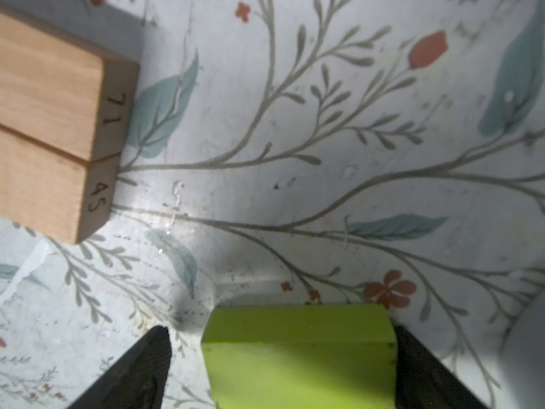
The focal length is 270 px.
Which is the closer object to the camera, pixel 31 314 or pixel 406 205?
pixel 406 205

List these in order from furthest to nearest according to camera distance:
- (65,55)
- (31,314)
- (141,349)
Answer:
1. (31,314)
2. (141,349)
3. (65,55)

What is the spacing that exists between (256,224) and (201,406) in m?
0.086

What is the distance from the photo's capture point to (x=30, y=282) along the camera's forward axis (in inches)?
4.11

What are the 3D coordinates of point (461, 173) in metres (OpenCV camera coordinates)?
(0.054, -0.009, 0.074)

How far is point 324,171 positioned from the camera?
7.8 centimetres

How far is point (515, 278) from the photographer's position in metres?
0.084

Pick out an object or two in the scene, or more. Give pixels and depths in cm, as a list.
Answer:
- lime-green bar (298,364): 8.6 cm

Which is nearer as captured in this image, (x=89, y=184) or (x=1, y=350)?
(x=89, y=184)

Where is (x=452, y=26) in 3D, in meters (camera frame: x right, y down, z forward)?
(0.044, -0.041, 0.062)

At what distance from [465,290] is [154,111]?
4.37 inches

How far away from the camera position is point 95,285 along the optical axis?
10.2cm

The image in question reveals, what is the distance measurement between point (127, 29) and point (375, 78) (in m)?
0.067

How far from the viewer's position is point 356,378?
0.283 feet

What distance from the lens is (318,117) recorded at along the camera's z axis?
0.239 ft

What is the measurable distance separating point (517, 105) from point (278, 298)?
0.088m

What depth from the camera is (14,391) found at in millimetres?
129

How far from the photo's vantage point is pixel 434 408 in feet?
0.234
